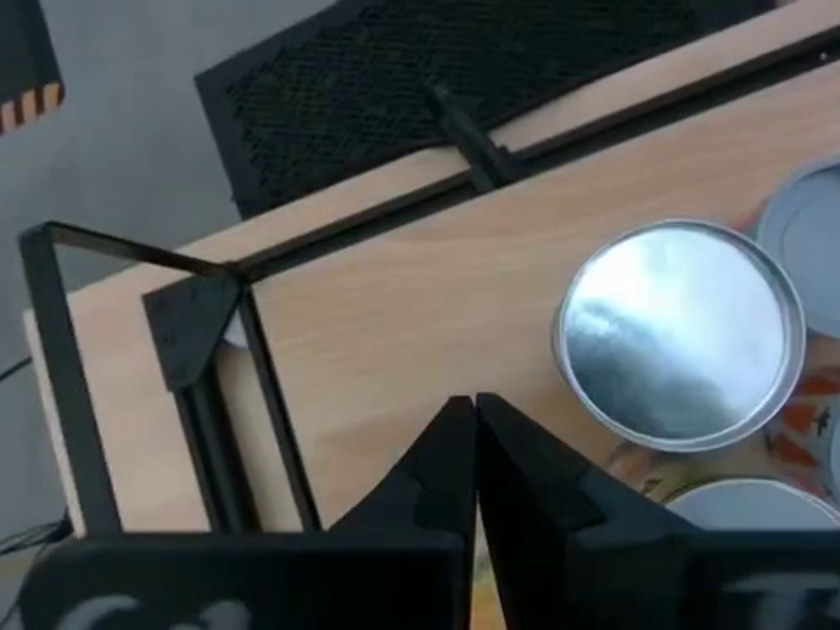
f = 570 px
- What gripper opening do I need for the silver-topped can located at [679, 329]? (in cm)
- About 6.8cm across.
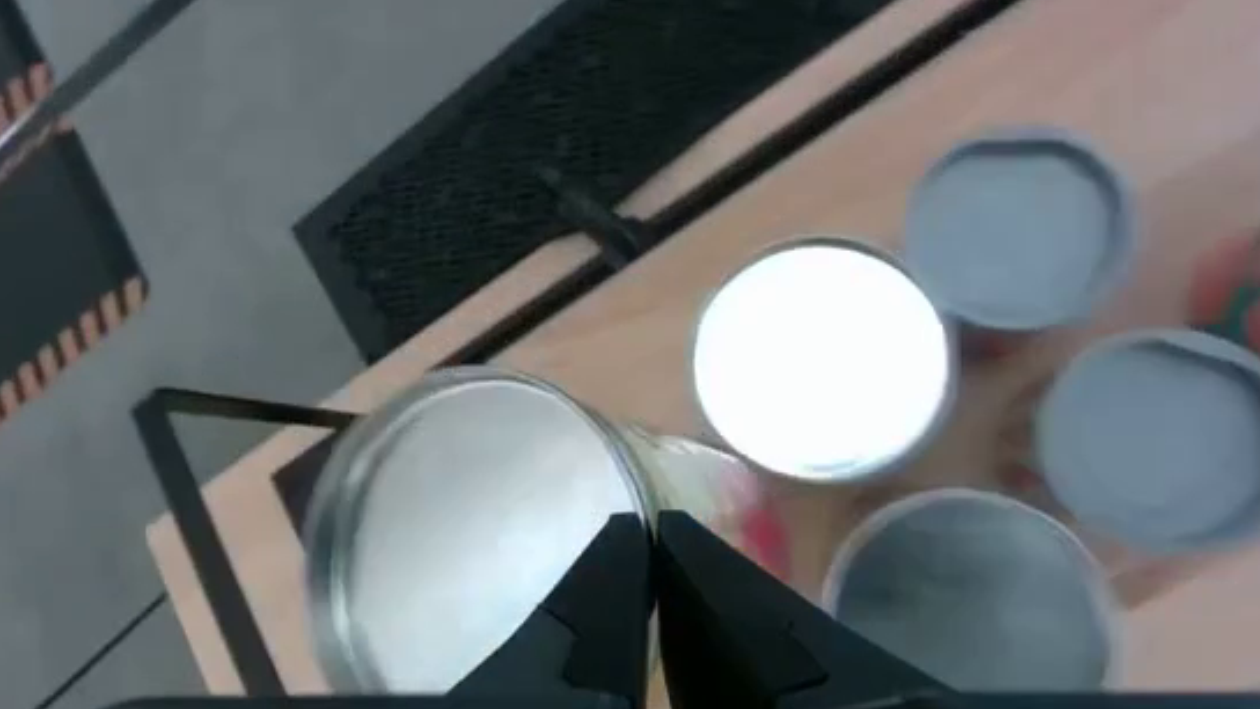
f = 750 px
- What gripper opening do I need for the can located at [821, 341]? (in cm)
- About 6.7cm across.
